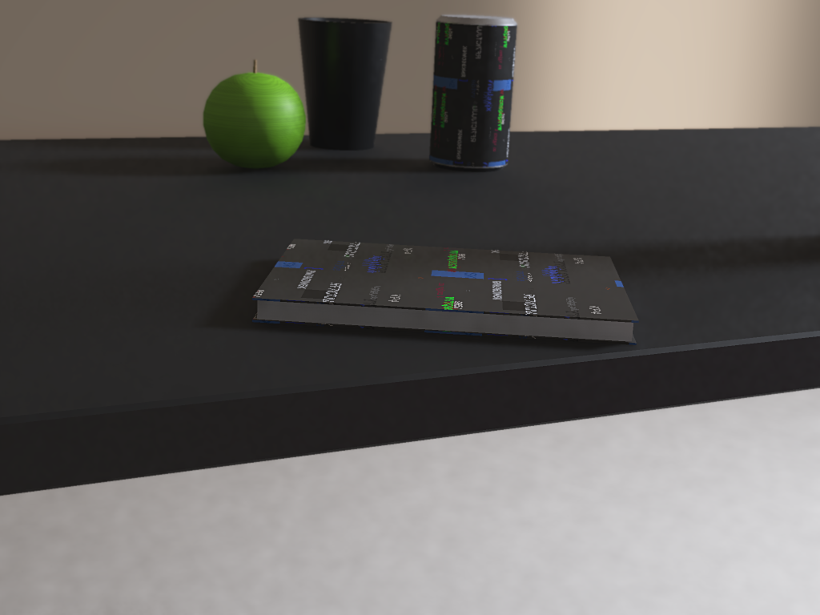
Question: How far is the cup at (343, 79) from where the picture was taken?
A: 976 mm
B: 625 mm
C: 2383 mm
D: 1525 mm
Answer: A

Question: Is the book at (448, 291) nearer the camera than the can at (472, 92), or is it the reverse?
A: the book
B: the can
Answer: A

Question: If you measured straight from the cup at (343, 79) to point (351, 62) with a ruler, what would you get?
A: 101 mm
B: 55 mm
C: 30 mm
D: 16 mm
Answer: D

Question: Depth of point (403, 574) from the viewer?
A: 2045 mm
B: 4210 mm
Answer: A

